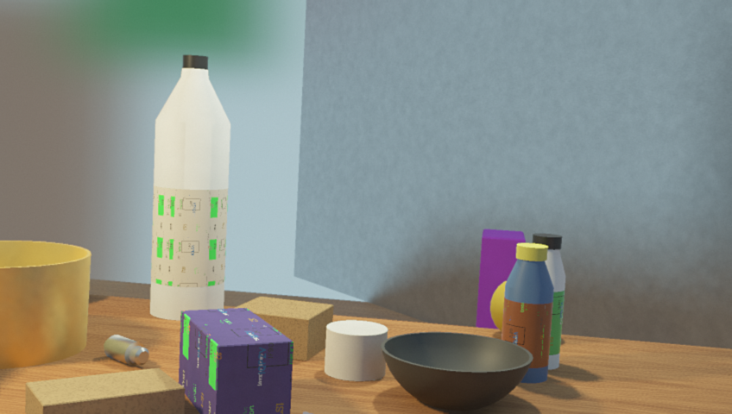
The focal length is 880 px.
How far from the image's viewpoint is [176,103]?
40.15 inches

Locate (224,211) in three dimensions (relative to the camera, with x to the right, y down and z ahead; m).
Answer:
(-0.170, 0.006, 1.053)

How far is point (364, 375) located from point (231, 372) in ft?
0.617

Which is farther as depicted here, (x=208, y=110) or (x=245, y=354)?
(x=208, y=110)

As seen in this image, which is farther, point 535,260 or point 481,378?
point 535,260

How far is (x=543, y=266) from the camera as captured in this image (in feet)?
2.794

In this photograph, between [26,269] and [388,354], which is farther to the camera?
[26,269]

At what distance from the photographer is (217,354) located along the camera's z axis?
0.667m

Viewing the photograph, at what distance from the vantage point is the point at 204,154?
101.6 centimetres

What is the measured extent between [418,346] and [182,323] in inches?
8.77

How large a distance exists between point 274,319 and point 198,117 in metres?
0.268

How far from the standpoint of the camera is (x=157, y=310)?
1039 mm

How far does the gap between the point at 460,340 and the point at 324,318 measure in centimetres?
16.0

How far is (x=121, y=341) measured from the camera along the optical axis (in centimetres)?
84.3

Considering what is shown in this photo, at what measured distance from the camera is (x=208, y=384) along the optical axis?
0.690 metres

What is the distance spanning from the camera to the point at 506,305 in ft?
2.820

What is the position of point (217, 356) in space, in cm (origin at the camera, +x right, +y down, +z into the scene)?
(-11.3, 11.4, 66.7)
